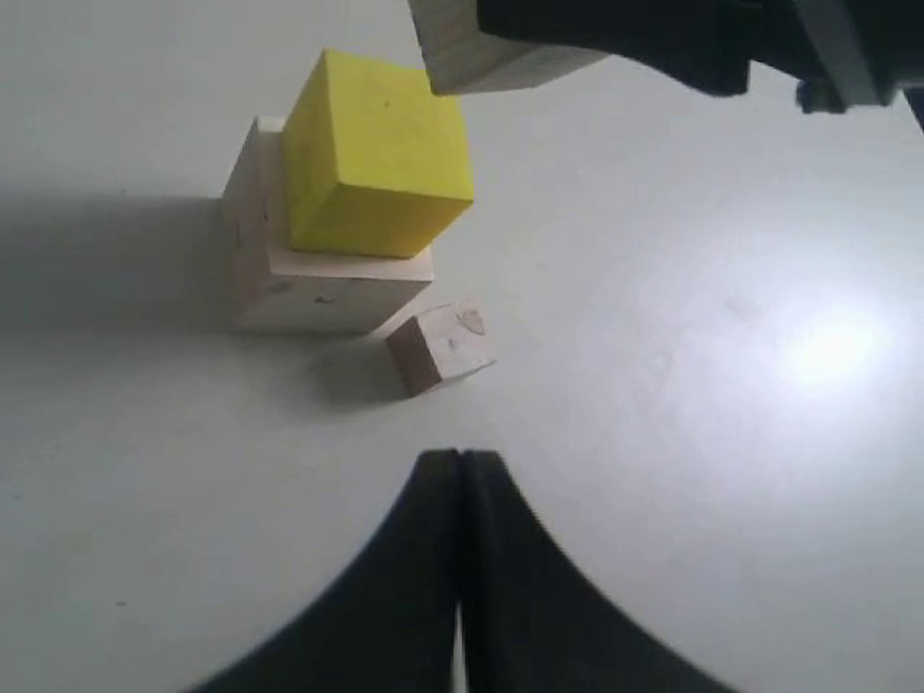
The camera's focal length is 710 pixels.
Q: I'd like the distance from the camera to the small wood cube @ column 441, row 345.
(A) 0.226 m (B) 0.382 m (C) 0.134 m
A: B
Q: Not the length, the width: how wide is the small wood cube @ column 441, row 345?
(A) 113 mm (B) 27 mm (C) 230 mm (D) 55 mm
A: D
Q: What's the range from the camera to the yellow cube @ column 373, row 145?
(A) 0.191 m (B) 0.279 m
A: B
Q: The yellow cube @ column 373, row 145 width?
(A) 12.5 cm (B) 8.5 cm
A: B
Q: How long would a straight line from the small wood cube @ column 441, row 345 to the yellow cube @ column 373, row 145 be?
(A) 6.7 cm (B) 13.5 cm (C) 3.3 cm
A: B
